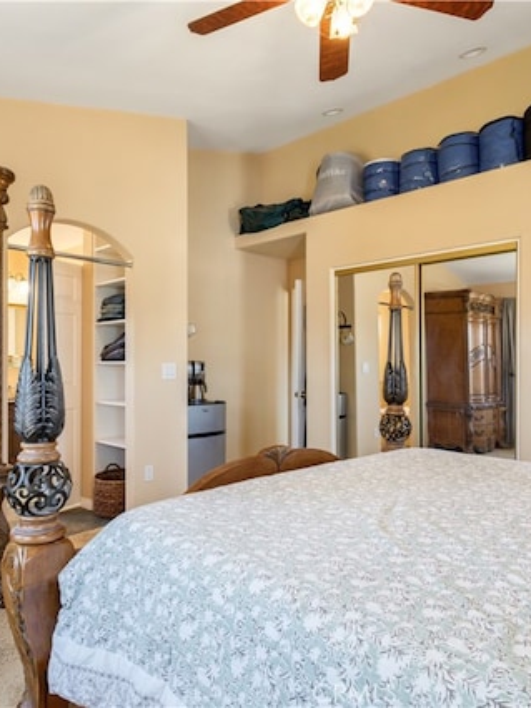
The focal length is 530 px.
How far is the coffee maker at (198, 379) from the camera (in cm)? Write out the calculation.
Endpoints: (197, 360), (197, 403)
Physical size ≈ 37.4 cm
Apparent size = 403 - 360 = 43 px
Distance = focal length × physical size / apparent size = 530 × 37.4 / 43 = 461.0 cm
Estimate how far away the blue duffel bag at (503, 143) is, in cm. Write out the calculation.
Endpoints: (500, 117), (500, 168)
Physical size ≈ 30.4 cm
Apparent size = 168 - 117 = 51 px
Distance = focal length × physical size / apparent size = 530 × 30.4 / 51 = 315.9 cm
